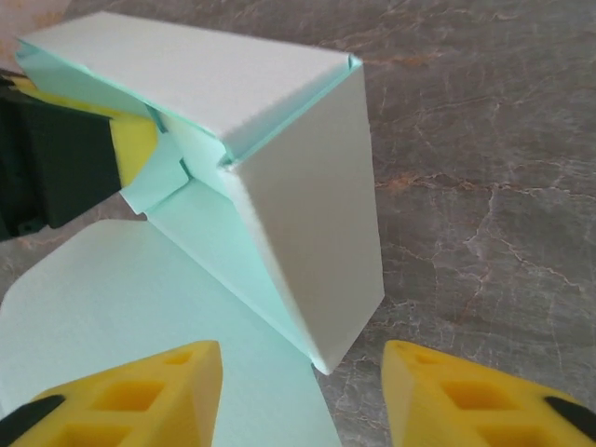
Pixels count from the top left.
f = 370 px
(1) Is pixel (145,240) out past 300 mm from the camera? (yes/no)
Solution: No.
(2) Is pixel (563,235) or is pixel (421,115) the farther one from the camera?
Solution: Pixel (421,115) is further away.
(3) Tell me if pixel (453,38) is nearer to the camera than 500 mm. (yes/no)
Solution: Yes.
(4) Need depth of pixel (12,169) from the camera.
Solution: It's about 151 mm away.
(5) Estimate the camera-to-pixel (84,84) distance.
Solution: Somewhere near 166 mm.
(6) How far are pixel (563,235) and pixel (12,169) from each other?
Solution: It comes to 287 mm.
